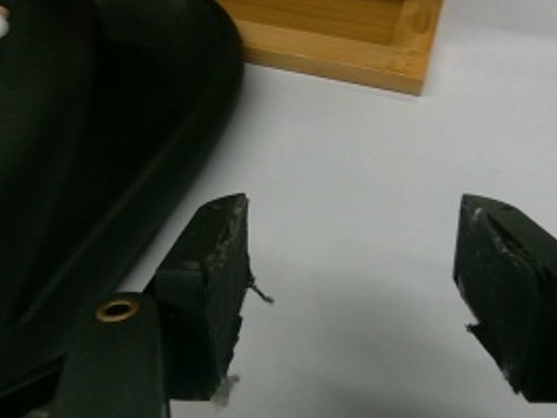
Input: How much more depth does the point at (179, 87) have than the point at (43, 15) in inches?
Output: 1.3 in
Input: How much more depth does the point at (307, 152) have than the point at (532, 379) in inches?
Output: 4.7 in
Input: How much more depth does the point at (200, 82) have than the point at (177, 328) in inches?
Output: 4.3 in
